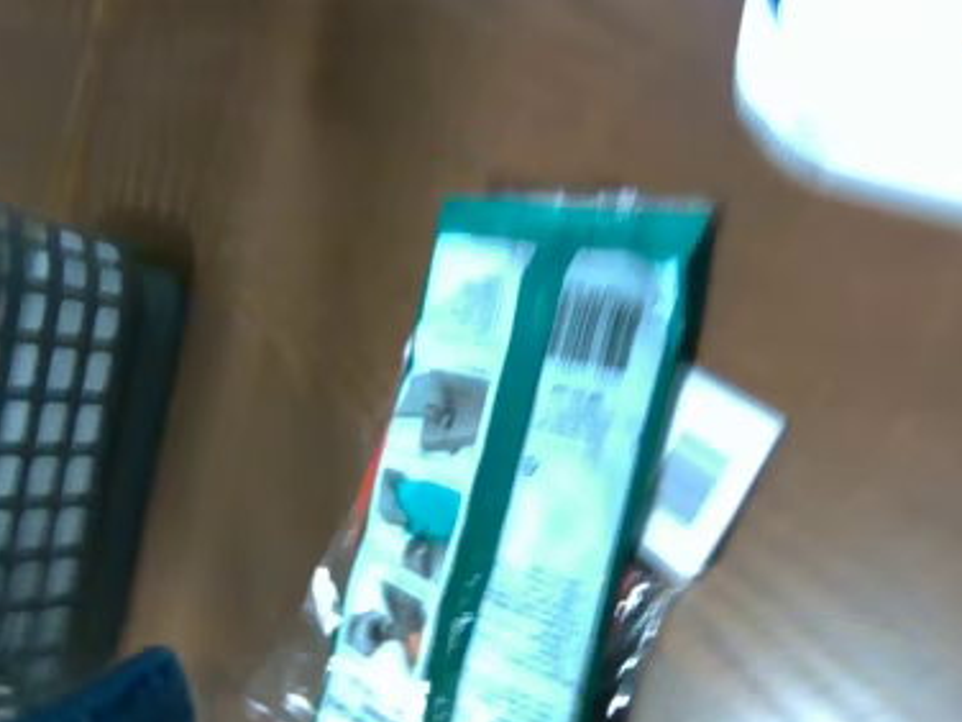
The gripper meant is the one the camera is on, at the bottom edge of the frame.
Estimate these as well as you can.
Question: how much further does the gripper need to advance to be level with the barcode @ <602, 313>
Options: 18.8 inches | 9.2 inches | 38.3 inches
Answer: 9.2 inches

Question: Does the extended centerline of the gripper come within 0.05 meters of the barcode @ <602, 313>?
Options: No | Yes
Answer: Yes

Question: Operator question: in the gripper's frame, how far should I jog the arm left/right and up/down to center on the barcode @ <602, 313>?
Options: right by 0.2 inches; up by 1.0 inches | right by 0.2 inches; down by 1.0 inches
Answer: right by 0.2 inches; down by 1.0 inches

